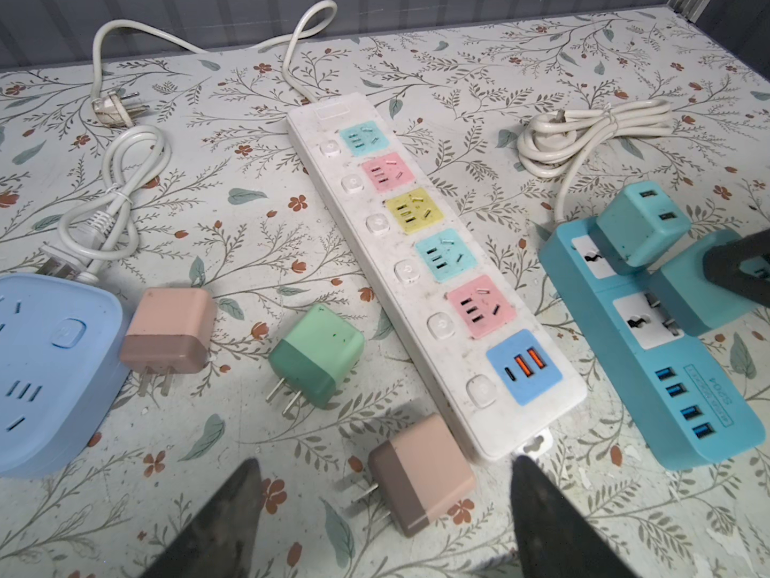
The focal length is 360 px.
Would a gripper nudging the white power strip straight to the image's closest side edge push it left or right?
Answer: right
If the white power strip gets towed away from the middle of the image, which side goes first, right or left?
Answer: right
